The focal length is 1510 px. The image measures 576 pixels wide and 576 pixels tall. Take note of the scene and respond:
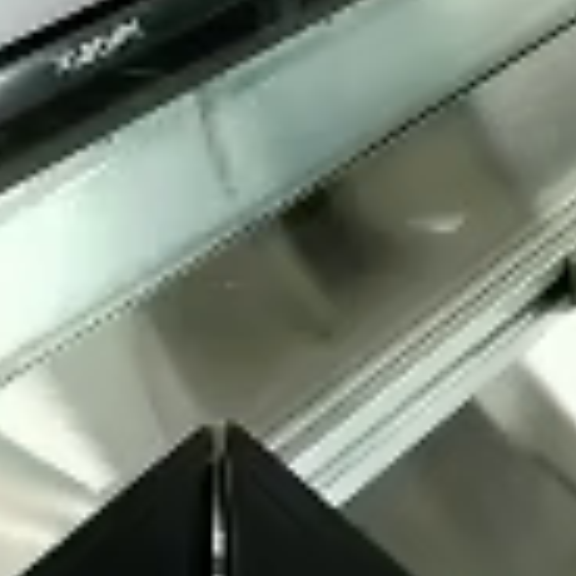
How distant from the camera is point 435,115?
0.44 meters

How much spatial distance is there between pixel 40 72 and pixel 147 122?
0.096 feet

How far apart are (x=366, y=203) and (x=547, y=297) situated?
0.243ft

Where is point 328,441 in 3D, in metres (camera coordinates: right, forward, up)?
(0.011, 0.409, -0.042)

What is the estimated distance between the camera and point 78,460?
0.36 metres

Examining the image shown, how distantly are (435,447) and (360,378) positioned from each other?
0.04 m

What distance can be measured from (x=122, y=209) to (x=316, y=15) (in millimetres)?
85

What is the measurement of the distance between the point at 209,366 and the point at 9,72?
0.09 meters

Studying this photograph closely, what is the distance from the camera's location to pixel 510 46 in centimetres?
45.8

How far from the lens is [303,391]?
1.349 feet

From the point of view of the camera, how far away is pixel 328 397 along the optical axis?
416 millimetres

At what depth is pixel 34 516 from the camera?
356mm

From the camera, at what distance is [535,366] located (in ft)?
1.52

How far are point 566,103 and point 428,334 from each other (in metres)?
0.10

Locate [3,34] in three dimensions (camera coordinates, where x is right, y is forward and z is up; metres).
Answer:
(-0.069, 0.362, 0.062)

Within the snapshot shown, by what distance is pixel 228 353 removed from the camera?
39.3 cm

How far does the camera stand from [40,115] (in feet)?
1.21

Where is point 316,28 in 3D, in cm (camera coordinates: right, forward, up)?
(0.8, 40.9, 7.1)
